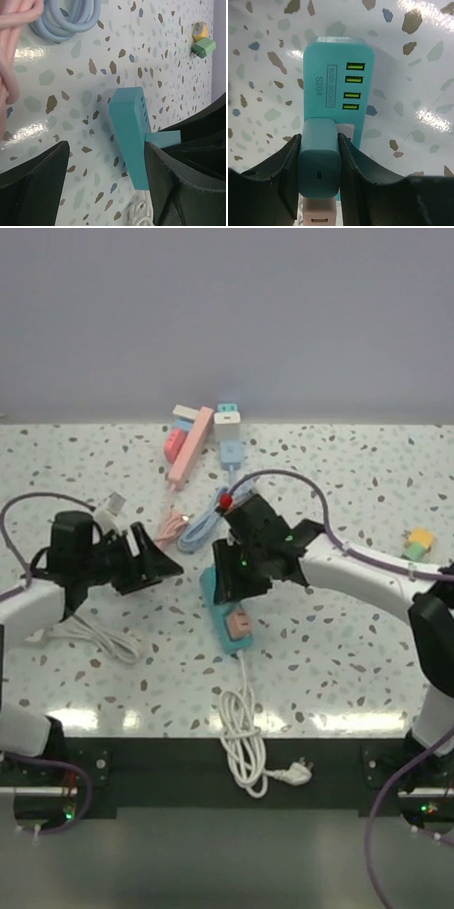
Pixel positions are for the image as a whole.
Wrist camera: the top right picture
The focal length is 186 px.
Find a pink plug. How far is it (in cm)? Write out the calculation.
Position in the image: (319, 214)
Endpoints: (302, 211), (336, 211)
Size in pixels = 336 - 302 = 34 px
True size ≈ 2.6 cm
Distance = focal length × true size / size in pixels = 186 × 2.6 / 34 = 14.2 cm
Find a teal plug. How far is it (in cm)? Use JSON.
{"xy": [317, 162], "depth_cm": 11.4}
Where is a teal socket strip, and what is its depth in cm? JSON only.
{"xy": [338, 75], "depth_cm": 12.8}
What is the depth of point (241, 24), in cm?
20.7
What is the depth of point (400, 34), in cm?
15.8
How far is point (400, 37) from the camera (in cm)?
15.8
